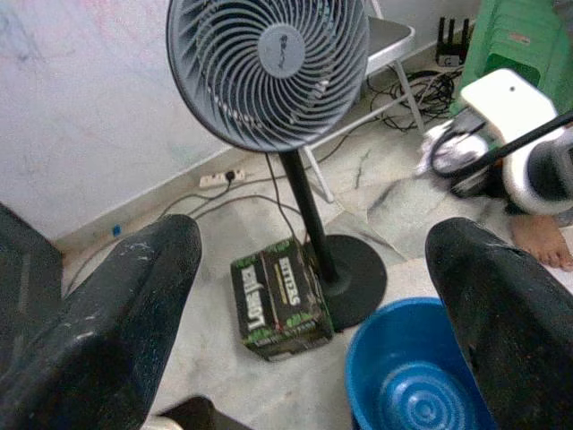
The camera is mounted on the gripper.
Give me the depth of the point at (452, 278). 0.089 meters.
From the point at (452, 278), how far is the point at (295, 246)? 0.811 meters.
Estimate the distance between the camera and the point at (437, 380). 0.773 meters.
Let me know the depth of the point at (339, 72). 0.484 meters.
